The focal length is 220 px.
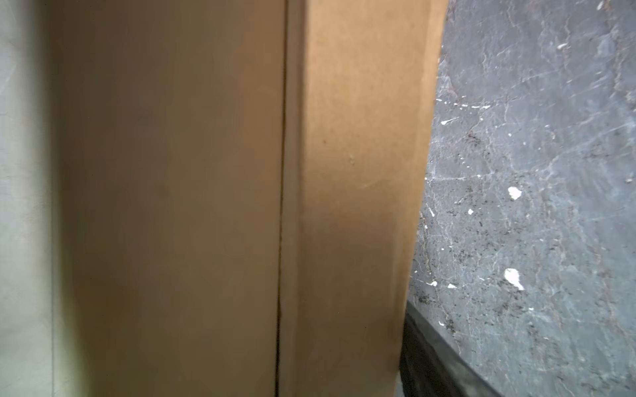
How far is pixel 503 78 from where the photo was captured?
0.148m

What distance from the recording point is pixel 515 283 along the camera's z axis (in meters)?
0.145

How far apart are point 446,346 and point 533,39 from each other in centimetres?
17.9

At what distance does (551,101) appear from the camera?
13.4 cm

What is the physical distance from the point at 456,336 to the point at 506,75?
17.7 centimetres

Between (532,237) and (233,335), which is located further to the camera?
(532,237)

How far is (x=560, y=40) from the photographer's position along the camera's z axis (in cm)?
13.1

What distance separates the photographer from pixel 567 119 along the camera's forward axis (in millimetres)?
129

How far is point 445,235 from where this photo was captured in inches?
6.81

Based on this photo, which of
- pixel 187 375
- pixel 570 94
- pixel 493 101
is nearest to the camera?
pixel 187 375

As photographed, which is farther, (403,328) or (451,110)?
(451,110)

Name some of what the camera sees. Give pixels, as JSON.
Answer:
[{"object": "cardboard", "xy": [240, 205]}]

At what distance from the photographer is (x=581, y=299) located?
0.414 ft

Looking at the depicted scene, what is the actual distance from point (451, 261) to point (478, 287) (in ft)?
0.071

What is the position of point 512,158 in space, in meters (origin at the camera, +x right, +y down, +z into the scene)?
(0.128, -0.018, 0.146)

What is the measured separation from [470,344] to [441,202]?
0.098 meters

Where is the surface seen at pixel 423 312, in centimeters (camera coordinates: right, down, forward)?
(8.8, 9.6, 18.4)

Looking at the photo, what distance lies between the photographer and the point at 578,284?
12.7 cm
